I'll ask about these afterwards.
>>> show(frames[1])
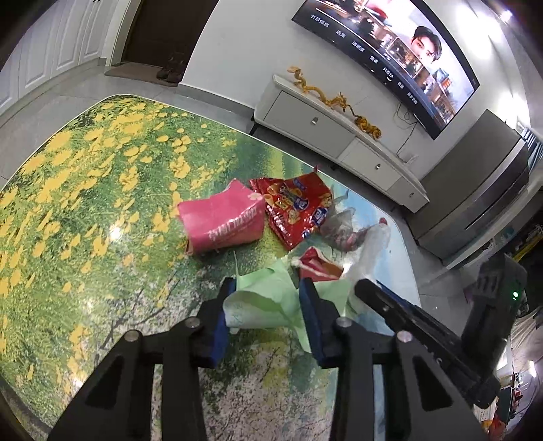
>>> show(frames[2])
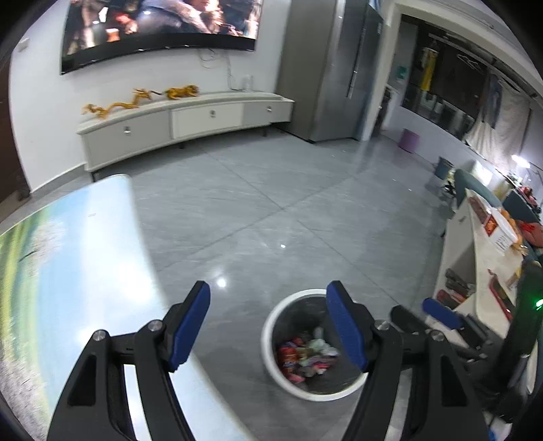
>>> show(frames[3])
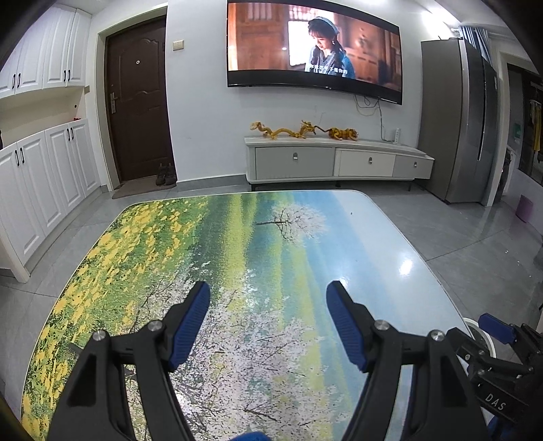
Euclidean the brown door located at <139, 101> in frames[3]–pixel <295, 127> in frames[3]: 1.694 meters
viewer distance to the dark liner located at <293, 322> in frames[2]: 0.480 meters
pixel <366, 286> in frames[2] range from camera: 0.775 meters
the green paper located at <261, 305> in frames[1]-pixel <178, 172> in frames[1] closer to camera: the green paper located at <261, 305> in frames[1]
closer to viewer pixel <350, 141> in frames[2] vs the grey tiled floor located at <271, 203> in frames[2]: the grey tiled floor located at <271, 203> in frames[2]
